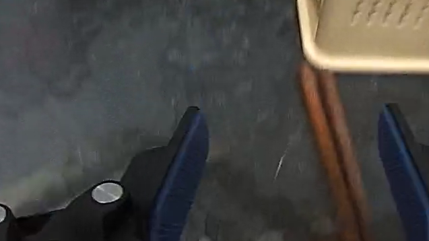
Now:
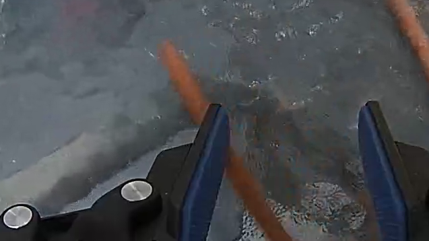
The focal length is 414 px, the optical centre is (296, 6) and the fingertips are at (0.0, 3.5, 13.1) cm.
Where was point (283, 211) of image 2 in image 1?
out of view
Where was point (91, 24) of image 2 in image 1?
[48, 68]
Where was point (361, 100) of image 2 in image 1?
[278, 157]
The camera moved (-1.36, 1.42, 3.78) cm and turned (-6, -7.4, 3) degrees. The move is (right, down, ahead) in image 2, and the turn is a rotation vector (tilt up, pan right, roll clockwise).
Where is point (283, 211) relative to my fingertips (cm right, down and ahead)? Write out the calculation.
In image 1: out of view, so can't triangulate
Estimated depth ≈ 12.1 cm
Right of the camera ≈ -0.4 cm
Down from the camera ≈ 6.5 cm
From the fingertips = (right, down, depth) - fingertips = (-0.4, 6.5, 12.1) - (0.0, 3.5, 13.1) = (-0.4, 3.0, -1.0) cm
Between the fingers? no
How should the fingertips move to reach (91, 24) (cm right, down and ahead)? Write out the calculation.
In image 1: (48, 68)
Lens distortion: too large to triangulate
Estimated depth ≈ 16.1 cm
Right of the camera ≈ -8.7 cm
Down from the camera ≈ 0.8 cm
From the fingertips = (right, down, depth) - fingertips = (-8.7, 0.8, 16.1) - (0.0, 3.5, 13.1) = (-8.7, -2.7, 3.0) cm
Between the fingers? no
